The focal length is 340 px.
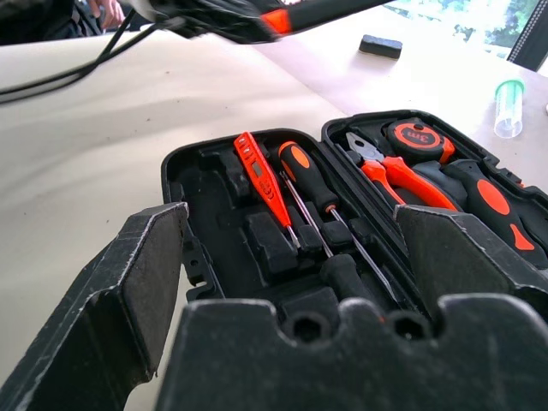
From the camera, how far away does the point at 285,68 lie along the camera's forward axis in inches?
19.58

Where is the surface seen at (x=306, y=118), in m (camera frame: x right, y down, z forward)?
(0.042, -0.100, 0.390)

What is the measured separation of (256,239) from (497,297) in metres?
0.189

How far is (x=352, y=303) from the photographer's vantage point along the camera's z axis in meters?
0.054

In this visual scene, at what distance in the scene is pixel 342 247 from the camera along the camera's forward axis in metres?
0.235

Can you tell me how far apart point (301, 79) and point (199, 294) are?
36.7 cm

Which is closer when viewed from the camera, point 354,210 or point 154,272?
point 154,272

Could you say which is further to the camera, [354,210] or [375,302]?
[354,210]

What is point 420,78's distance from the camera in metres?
0.495

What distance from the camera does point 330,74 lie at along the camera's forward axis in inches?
19.12

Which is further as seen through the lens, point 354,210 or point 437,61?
point 437,61

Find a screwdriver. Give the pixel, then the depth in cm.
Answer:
[312, 184], 27.2 cm

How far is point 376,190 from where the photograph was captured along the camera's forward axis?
265 millimetres

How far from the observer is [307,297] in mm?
206

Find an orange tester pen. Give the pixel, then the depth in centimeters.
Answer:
(257,168), 27.2 centimeters

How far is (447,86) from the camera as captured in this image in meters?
0.478

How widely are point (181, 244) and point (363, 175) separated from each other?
0.685ft

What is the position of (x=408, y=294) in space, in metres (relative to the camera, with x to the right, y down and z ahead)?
(0.086, 0.056, 0.210)

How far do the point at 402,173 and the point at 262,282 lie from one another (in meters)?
0.154
